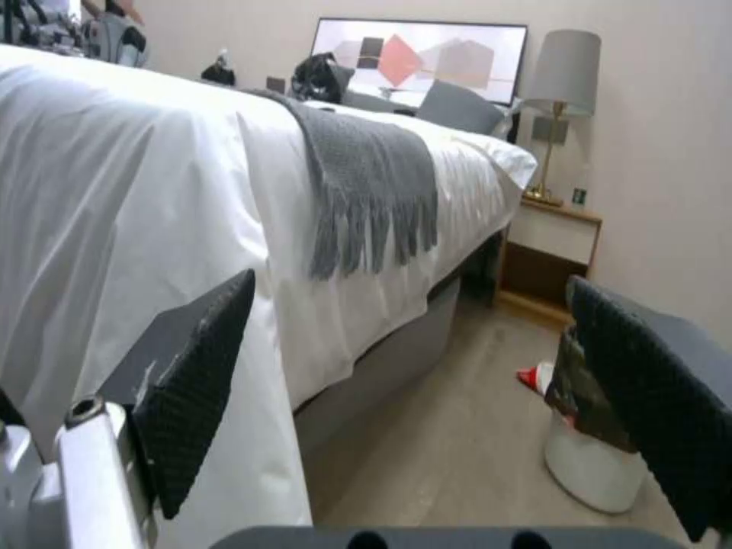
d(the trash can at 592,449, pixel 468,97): 137.3 cm
